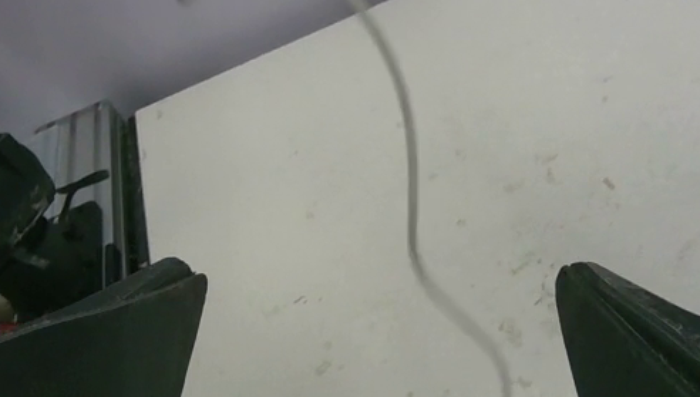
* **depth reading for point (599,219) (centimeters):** 41.8
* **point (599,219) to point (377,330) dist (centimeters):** 17.1
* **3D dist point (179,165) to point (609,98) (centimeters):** 40.2
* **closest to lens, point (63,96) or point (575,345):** point (575,345)
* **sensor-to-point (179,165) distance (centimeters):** 61.8
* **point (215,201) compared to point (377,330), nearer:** point (377,330)
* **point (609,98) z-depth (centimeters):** 49.8
